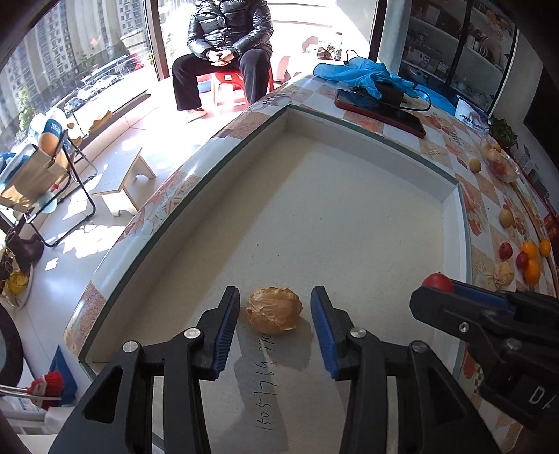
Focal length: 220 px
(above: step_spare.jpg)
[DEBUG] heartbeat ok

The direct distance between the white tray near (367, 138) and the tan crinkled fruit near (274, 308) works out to 0.192 m.
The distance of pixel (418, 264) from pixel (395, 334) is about 0.064 m.
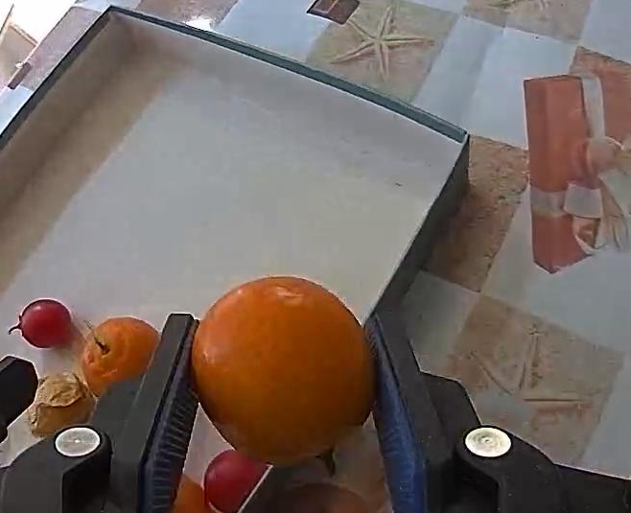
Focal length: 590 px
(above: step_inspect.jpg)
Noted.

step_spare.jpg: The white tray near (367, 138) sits 0.193 m from the camera.
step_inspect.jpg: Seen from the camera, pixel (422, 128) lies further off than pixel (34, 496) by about 0.157 m.
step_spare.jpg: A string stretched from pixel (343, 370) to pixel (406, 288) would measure 0.109 m.
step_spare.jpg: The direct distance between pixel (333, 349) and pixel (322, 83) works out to 0.437 m.
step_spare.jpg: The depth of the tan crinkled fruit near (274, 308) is 0.109 m.
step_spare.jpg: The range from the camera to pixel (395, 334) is 0.121 m.
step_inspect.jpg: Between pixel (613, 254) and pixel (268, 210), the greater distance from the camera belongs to pixel (268, 210).
